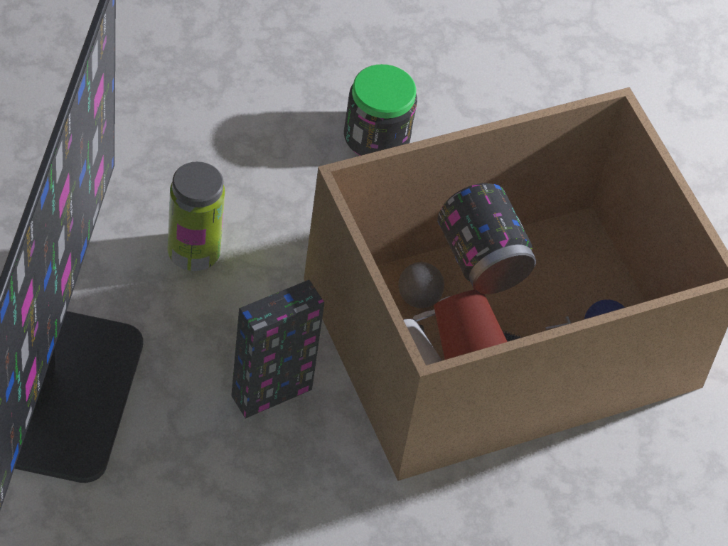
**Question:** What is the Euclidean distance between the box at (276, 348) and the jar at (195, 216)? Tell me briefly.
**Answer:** 0.21 m or so.

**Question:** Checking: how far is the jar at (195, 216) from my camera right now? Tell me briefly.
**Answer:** 2.54 m or so.

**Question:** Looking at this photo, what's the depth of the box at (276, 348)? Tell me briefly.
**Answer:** Somewhere near 2.43 m.

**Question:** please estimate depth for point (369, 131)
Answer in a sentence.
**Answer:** It's about 2.71 m away.

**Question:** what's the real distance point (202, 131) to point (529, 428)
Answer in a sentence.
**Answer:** My estimate is 0.59 m.

